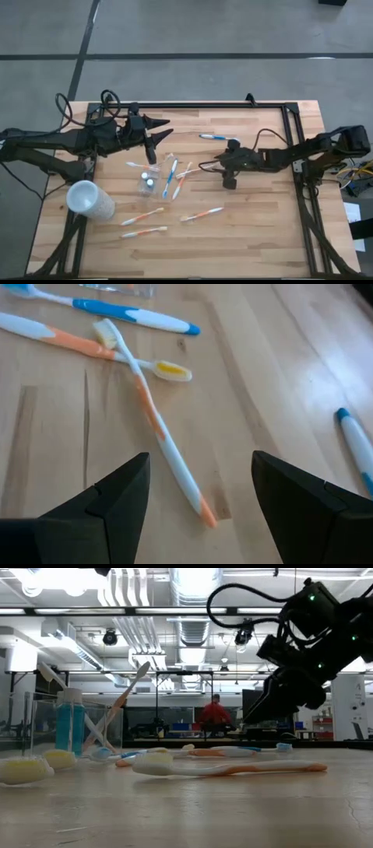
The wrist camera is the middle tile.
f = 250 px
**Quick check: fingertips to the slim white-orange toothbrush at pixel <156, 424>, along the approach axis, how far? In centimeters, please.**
7.3 centimeters forward.

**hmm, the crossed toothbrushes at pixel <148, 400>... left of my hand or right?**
From what I can see, left.

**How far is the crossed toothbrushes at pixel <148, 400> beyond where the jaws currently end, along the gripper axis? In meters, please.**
About 0.088 meters.

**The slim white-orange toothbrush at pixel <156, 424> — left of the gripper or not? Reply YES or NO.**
YES

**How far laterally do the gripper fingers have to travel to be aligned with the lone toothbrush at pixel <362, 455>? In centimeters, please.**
Just about 12.7 centimeters right.

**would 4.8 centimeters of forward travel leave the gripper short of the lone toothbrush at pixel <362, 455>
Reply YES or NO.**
YES

